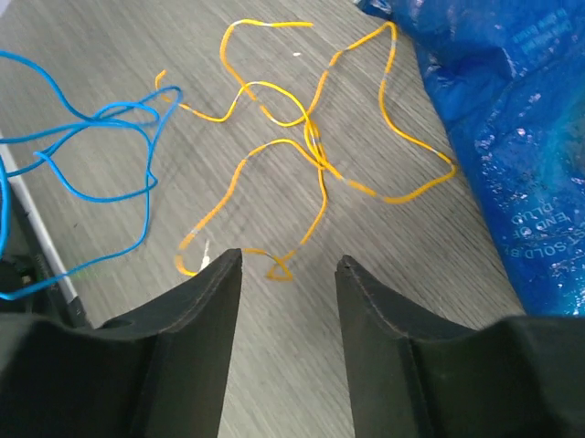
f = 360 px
* **the point at (377,48) depth (from camera):** 6.8 inches
* **measured depth of the point at (321,142):** 7.1 inches
* **deeper object, the point at (407,89) vs the point at (11,309):** The point at (11,309)
* **direct distance the point at (65,126)–the point at (321,142):** 8.1 inches
